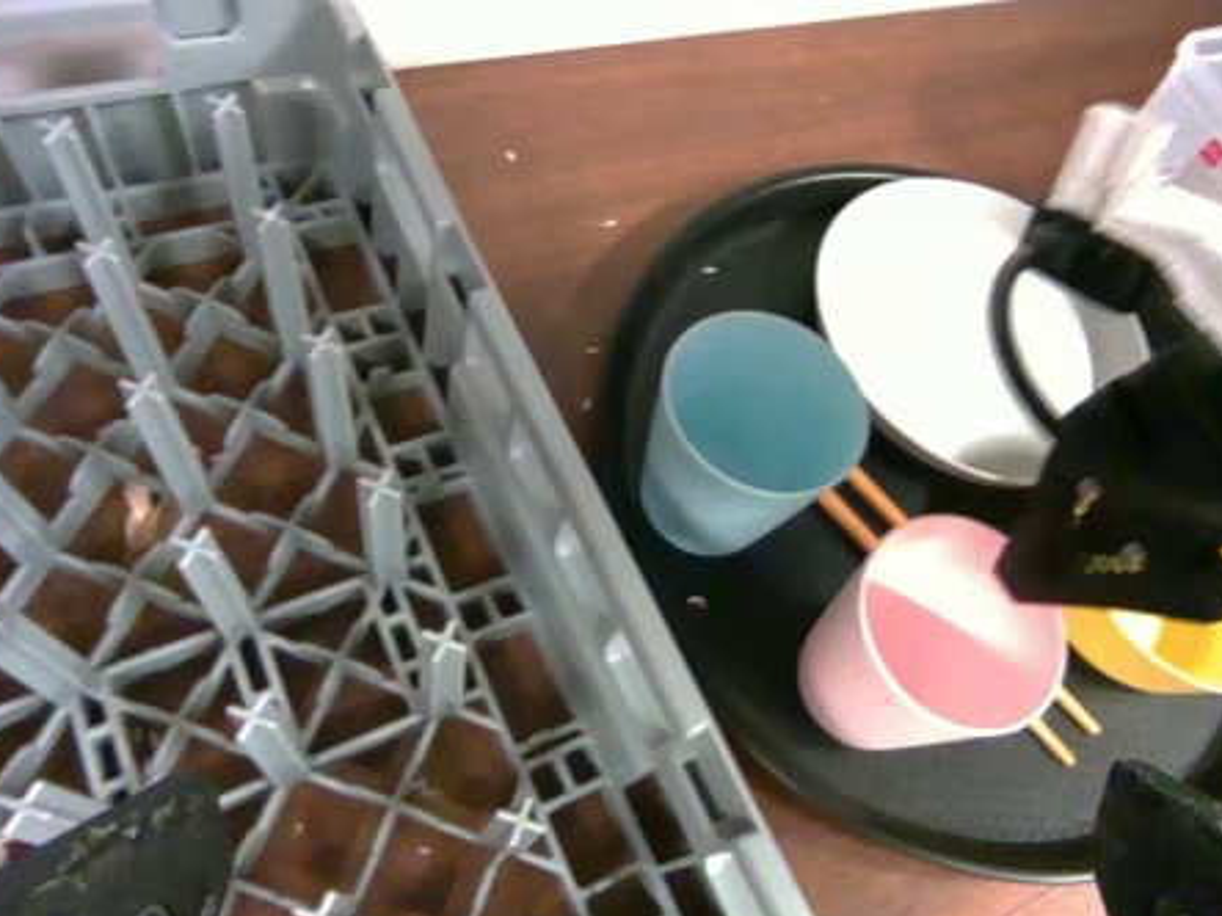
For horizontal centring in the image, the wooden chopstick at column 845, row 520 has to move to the left.
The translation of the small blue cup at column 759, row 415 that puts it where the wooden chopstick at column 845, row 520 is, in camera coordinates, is 4.2 cm right, 4.4 cm down and 3.4 cm forward.
